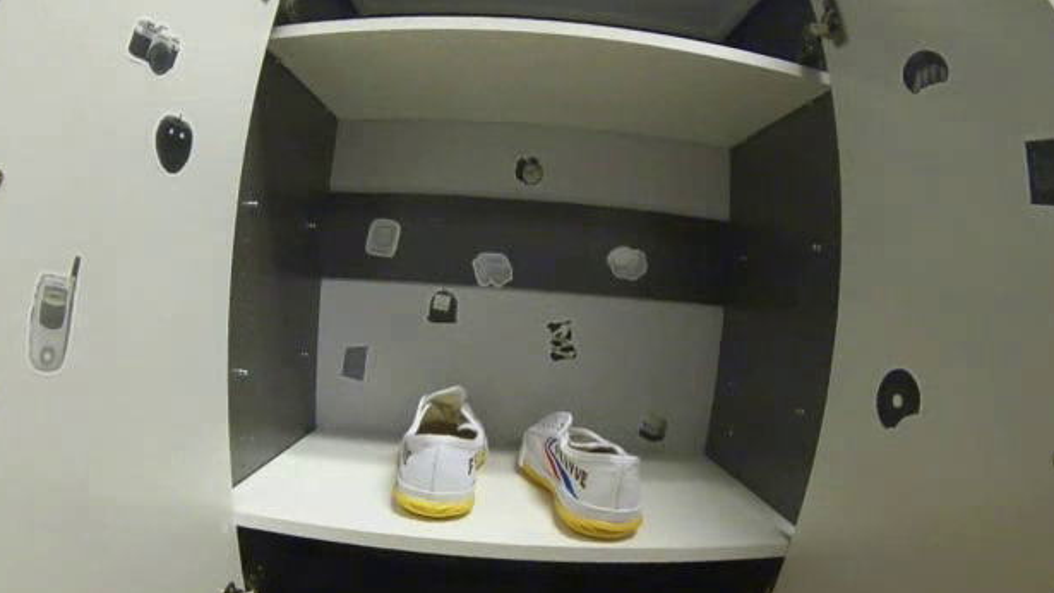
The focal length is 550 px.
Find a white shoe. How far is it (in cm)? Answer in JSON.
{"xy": [446, 443], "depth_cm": 42.3}
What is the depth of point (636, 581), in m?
0.635
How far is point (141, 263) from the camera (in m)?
0.269
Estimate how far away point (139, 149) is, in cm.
24.3
